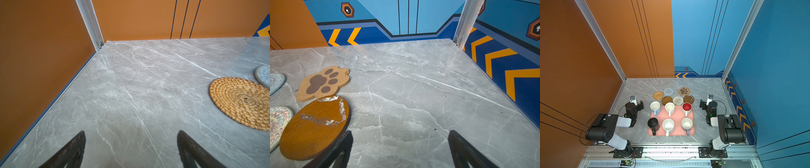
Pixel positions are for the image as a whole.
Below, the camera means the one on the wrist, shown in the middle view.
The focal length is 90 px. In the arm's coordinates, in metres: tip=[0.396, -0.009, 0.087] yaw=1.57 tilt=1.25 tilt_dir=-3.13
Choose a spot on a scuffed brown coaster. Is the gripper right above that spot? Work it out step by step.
Scuffed brown coaster: at (313, 128)
Where the gripper would land: (402, 151)
Gap right in the image ≈ -0.160 m
Gap up in the image ≈ 0.034 m
Image right, in the arm's axes = (cos(yaw), sin(yaw)) = (cos(1.57), sin(1.57)) = (0.001, 1.000)
Image up, in the arm's axes = (-sin(yaw), cos(yaw)) = (-1.000, 0.001)
Move = gap right × image right + gap up × image up = -0.160 × (0.001, 1.000) + 0.034 × (-1.000, 0.001) = (-0.034, -0.160) m
Goal = tip + move = (0.396, -0.009) + (-0.034, -0.160) = (0.362, -0.169) m
Distance to move = √((-0.034)² + (-0.160)²) = 0.164 m
Lined up (within 0.02 m)? 0.164 ≥ 0.02, so no
